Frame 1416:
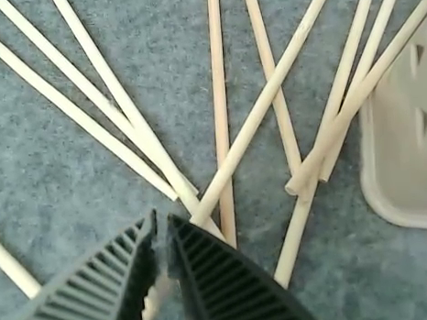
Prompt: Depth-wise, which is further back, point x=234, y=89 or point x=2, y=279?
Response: Probably point x=234, y=89.

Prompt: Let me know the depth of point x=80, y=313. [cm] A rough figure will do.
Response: 9 cm from the camera.

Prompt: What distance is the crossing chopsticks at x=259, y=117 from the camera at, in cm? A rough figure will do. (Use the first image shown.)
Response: Roughly 19 cm.

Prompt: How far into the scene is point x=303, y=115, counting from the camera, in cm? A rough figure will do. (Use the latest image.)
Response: The camera is 19 cm from point x=303, y=115.

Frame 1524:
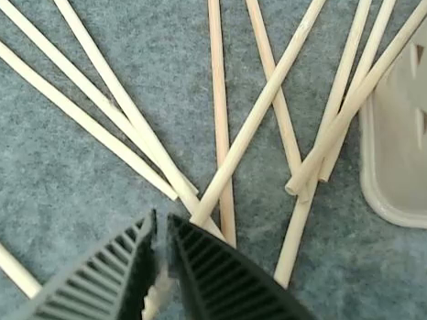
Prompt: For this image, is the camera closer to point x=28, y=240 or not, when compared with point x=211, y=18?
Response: Yes.

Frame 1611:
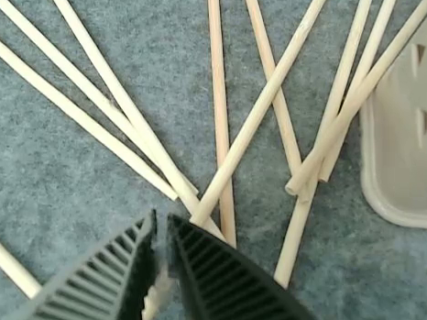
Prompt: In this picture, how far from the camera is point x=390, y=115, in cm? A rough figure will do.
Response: 17 cm, roughly.

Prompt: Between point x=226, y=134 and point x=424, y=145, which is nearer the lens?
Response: Point x=424, y=145 sits closer.

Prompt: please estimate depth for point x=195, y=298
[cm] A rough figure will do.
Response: 9 cm, roughly.

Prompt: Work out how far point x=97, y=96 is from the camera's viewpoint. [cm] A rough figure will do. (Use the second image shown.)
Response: Depth: 19 cm.

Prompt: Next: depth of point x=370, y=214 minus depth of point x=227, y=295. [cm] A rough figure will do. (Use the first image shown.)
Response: 8 cm behind.

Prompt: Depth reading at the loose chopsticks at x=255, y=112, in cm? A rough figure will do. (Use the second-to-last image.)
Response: That's 19 cm.

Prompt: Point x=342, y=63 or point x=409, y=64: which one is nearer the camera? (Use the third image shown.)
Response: point x=409, y=64

